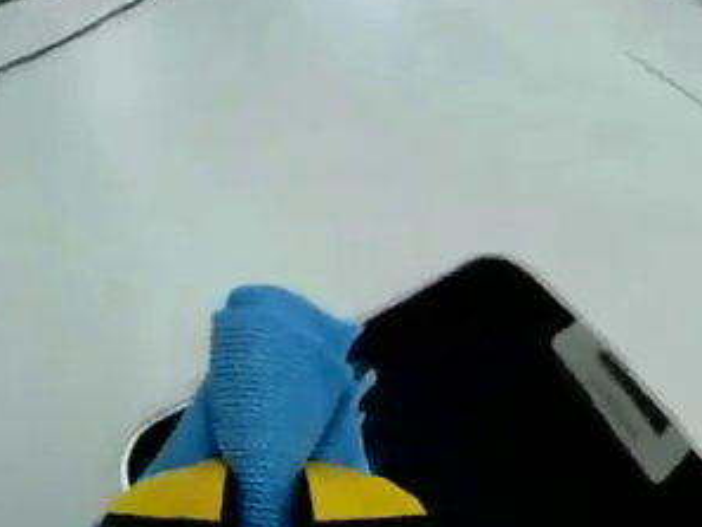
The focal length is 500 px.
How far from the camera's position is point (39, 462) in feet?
0.391

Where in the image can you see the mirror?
[592,504]

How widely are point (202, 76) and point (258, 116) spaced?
0.064m

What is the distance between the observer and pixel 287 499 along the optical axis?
95mm

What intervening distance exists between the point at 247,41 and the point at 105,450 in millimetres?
293

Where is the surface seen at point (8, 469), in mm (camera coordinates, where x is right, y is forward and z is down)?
(-99, 115, 65)

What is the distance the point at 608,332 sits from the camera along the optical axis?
6.88 inches

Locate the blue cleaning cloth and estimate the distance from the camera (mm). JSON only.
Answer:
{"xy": [273, 374], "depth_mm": 112}

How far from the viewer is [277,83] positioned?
281 millimetres

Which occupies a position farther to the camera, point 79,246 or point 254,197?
point 254,197

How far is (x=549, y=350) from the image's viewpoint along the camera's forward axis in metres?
0.162

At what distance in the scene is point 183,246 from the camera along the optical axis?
185 millimetres

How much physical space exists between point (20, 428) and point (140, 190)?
0.119 meters

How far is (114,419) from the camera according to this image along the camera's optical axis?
13.4 centimetres

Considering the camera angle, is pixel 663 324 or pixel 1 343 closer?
pixel 1 343

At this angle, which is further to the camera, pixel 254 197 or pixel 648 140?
pixel 648 140

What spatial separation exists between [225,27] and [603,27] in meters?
0.393

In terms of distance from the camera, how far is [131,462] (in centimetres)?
12.1

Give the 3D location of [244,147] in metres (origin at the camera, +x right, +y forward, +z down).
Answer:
(-0.050, 0.232, -0.056)

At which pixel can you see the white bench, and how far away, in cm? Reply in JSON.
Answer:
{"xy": [403, 114], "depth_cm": 26.5}
